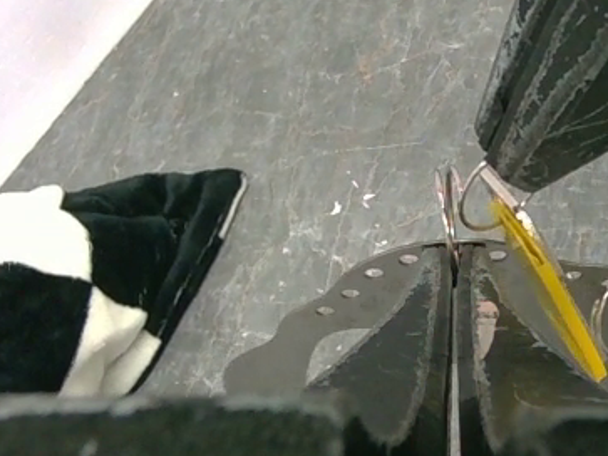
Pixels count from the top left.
Input: Depth estimate for point (x=570, y=215), please. [cm] Reply in plain English.
Output: About 43.5 centimetres.
Input: Could you work out the distance between point (x=556, y=54) and point (x=531, y=205), in cm? Reply in plain English.
Output: approx 38.4 centimetres
Input: For this photo, is point (x=288, y=148) or point (x=471, y=156) closer to the camera? Reply in plain English.
Output: That would be point (x=471, y=156).
Input: Would you say point (x=128, y=331) sits under 80 centimetres away from the camera?
Output: yes
Input: Quick sanity check: point (x=556, y=54) more than 20 centimetres out from the camera?
Output: no
